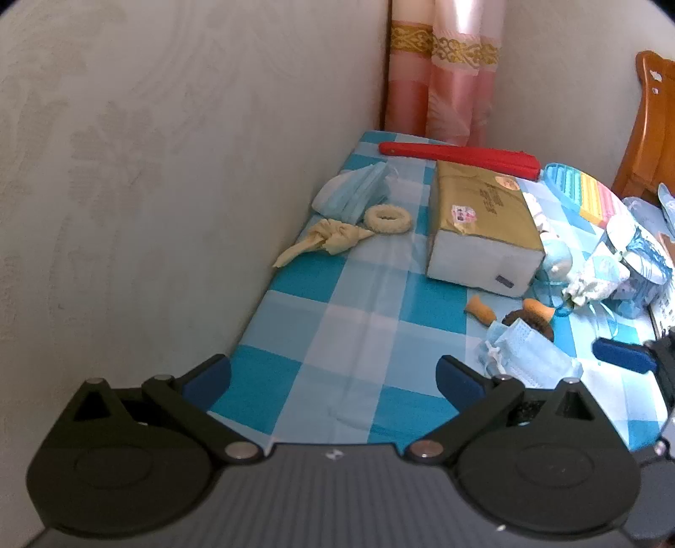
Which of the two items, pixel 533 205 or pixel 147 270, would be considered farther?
pixel 533 205

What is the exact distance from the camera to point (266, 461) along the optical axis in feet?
0.184

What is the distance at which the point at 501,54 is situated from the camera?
2.563 feet

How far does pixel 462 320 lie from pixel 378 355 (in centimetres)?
7.9

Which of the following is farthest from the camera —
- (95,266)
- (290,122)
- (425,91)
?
(425,91)

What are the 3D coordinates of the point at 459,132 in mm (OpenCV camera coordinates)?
(250, -300, 541)

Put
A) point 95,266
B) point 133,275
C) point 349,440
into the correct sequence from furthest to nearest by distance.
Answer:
point 349,440 → point 133,275 → point 95,266

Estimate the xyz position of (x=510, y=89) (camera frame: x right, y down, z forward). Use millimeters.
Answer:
(652, -718, 865)

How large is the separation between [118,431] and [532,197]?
0.407 meters

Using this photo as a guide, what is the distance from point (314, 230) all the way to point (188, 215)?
15.3 cm

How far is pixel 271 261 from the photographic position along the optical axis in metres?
0.266

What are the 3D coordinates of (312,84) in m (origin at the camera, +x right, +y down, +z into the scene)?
(-0.020, -0.182, 0.246)

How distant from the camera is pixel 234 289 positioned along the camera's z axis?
0.693 feet

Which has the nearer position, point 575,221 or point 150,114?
point 150,114

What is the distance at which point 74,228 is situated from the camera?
0.079 m

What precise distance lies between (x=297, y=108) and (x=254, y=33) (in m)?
0.097

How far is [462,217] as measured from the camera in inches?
9.16

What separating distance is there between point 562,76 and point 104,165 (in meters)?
1.343

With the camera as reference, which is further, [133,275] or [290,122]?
[290,122]

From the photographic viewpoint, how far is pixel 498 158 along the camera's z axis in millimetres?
437

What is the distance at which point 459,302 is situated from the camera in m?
0.254

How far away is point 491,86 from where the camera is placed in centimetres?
54.3

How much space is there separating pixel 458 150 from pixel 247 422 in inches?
18.88
